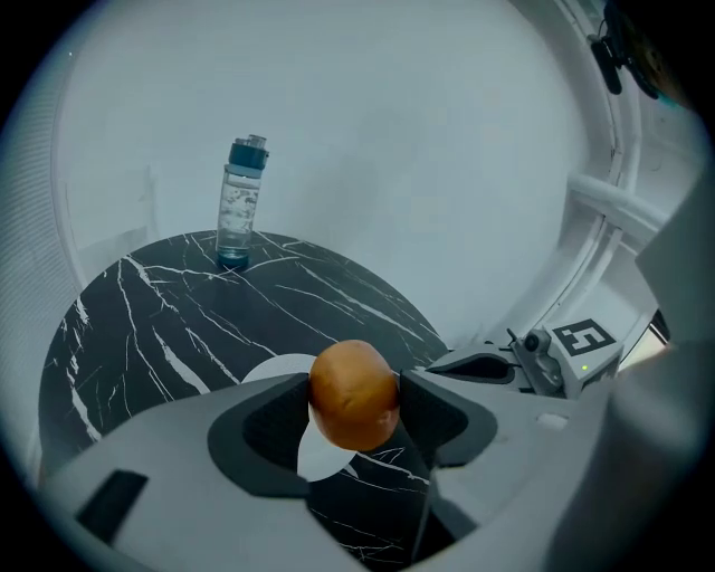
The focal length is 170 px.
Checking: how far is the point at (350, 285) from my camera right now? Reply in plain English. -> Its depth is about 46.6 cm.
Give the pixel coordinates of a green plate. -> The camera can't see the green plate from here.
Is the point at (448, 342) or is the point at (491, 240) the farther one from the camera? Reply in plain English. -> Farther: the point at (448, 342)
